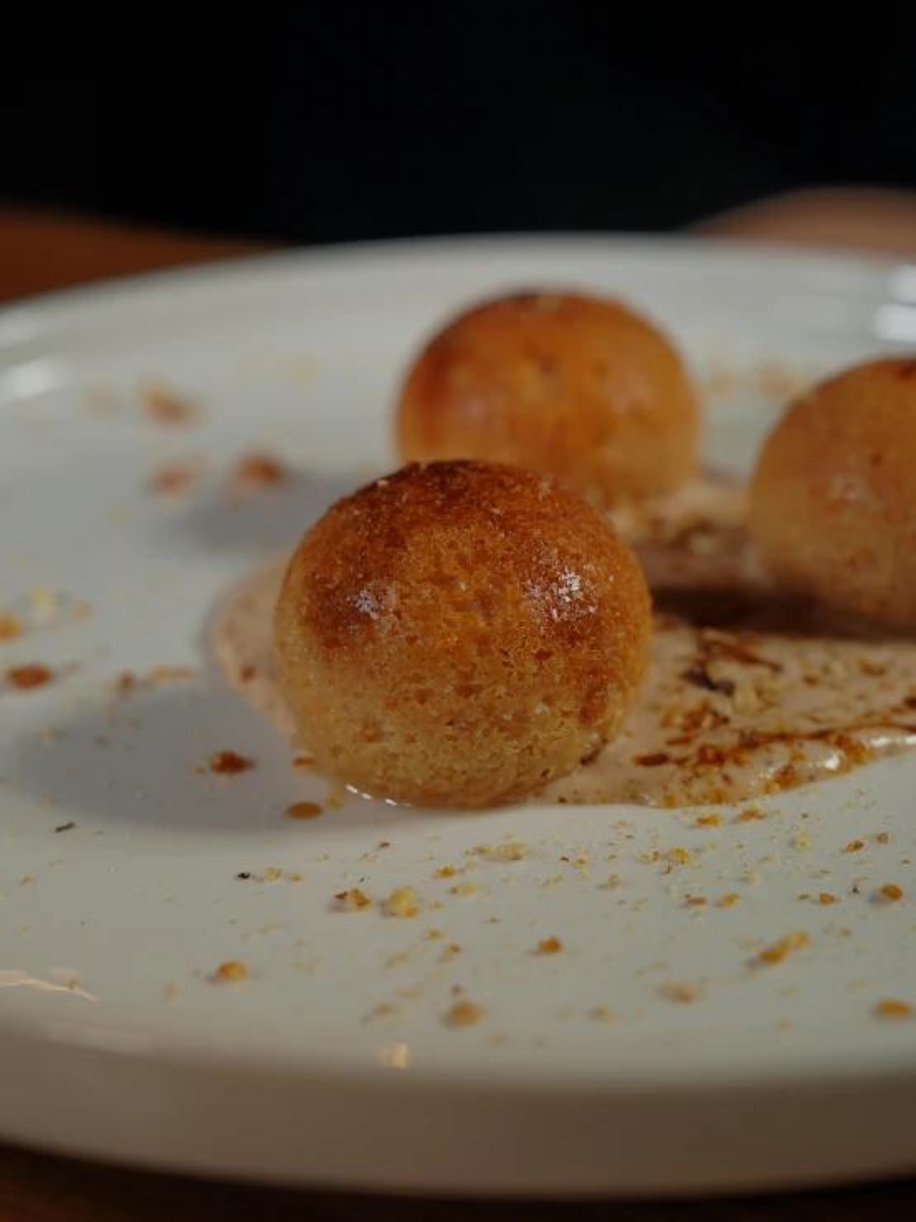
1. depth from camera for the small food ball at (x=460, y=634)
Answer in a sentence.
The range from the camera to the small food ball at (x=460, y=634) is 234 millimetres.
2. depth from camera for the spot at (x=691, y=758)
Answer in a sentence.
The range from the camera to the spot at (x=691, y=758) is 244 millimetres.
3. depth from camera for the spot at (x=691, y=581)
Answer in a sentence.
The range from the camera to the spot at (x=691, y=581) is 290 millimetres.
